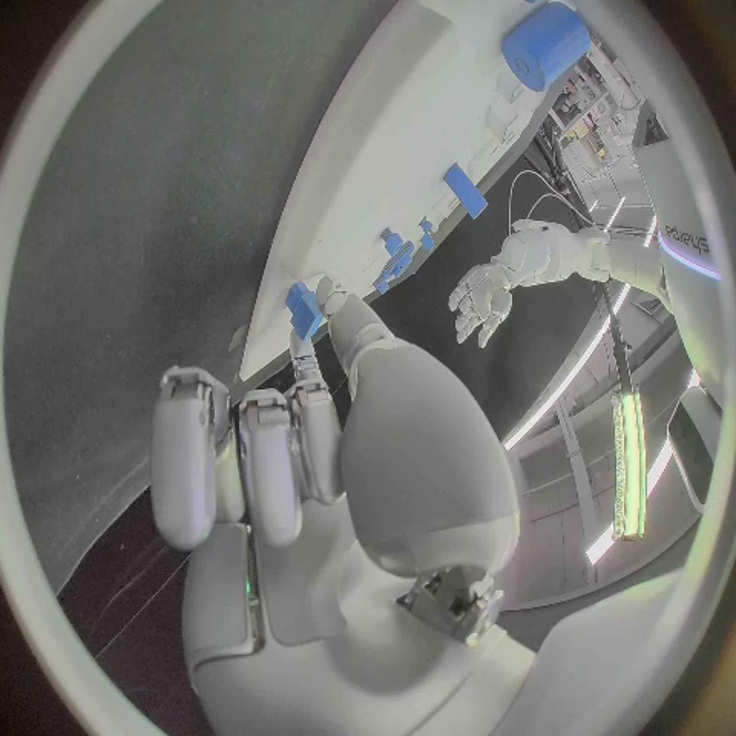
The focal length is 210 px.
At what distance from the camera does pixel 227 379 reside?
15.4cm

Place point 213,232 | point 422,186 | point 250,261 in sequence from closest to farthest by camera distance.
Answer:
point 213,232
point 250,261
point 422,186

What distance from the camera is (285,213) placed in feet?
0.26

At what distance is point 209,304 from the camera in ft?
0.27

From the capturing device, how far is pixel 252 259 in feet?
0.28

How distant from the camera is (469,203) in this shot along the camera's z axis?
0.13 metres

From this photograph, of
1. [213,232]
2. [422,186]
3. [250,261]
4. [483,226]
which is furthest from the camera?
[483,226]

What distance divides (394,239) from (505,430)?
154.2 centimetres

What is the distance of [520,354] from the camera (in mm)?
1072

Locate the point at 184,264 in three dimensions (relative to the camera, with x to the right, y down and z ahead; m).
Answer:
(-0.064, -0.030, 0.055)

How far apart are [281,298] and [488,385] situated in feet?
4.40

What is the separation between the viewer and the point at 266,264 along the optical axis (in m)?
0.10

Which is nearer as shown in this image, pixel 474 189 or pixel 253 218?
pixel 253 218

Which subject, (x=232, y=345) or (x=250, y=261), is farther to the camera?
(x=232, y=345)

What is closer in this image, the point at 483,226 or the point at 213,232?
the point at 213,232

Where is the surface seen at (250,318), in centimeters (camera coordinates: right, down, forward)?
(-7.2, -2.6, 12.2)

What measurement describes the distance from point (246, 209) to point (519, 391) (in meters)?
1.54

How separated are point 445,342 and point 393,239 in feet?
3.50

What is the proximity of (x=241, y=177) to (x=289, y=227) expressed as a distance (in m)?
0.03

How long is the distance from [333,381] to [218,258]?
0.85 m

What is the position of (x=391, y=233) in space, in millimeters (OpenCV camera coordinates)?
(21, -76, 134)

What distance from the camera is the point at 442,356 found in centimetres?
112.2

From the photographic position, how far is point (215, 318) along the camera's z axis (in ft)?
0.30
